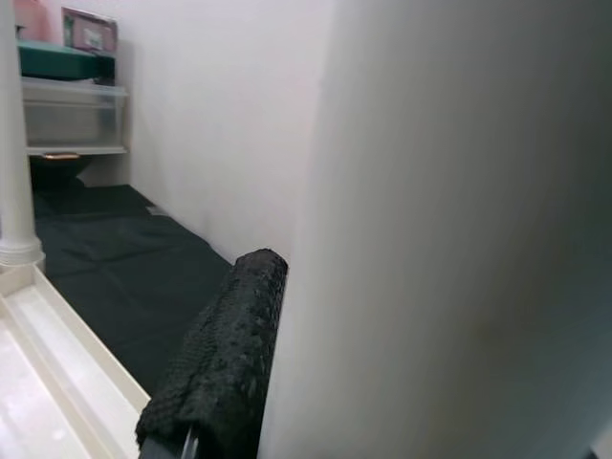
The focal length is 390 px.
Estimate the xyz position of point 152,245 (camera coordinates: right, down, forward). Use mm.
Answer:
(-345, 46, 814)

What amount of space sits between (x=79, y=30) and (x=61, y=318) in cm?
72.0

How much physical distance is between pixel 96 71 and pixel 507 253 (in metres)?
1.049

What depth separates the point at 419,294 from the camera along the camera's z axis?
0.045 meters

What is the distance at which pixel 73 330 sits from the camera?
1.544 ft

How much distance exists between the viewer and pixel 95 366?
42.6 cm

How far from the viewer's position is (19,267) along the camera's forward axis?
0.514m

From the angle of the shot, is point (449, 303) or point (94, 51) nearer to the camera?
point (449, 303)

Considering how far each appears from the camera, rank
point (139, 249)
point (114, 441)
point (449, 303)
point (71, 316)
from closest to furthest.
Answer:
1. point (449, 303)
2. point (114, 441)
3. point (71, 316)
4. point (139, 249)

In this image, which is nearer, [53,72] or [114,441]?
[114,441]

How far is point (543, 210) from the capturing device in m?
0.042

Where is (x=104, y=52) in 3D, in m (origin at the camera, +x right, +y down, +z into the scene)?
(-0.490, -0.400, 0.884)

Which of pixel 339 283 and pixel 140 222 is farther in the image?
pixel 140 222

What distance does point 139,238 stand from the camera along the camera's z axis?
2.703ft

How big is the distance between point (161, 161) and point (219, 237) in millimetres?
242

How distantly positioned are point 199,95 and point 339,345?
81.4 cm

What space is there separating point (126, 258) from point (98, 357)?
0.357 m

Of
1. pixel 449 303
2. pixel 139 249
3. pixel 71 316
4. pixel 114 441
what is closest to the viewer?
pixel 449 303

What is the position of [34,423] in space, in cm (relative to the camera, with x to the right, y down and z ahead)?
(-27.0, 19.3, 36.2)

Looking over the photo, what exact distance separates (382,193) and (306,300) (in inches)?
0.70

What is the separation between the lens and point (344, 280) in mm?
48

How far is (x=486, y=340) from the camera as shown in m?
0.046

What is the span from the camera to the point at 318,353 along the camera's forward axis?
51 millimetres
